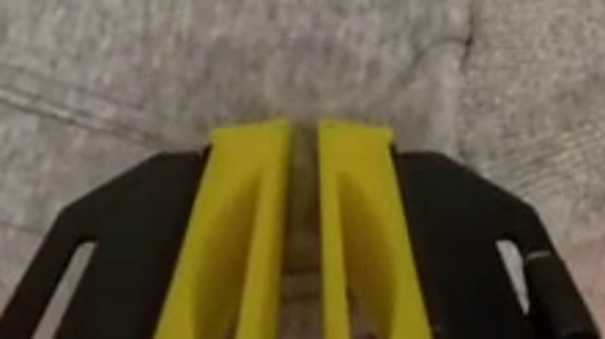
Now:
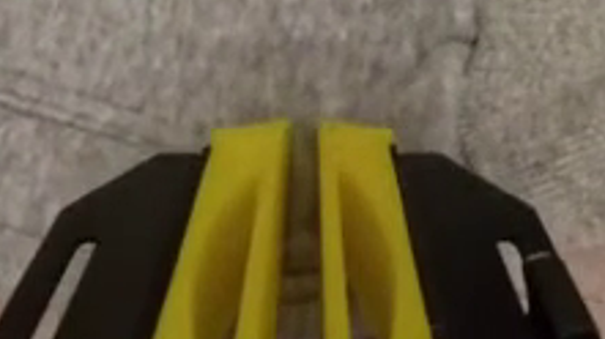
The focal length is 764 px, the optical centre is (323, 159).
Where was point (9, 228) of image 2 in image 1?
[12, 226]
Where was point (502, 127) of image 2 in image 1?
[500, 124]
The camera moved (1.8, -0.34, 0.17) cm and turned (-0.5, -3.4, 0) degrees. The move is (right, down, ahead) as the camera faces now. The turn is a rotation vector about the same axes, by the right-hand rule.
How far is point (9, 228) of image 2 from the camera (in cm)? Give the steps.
Same point in image 1: (12, 226)
Lens distortion: too large to triangulate
Estimated depth ≈ 24.9 cm
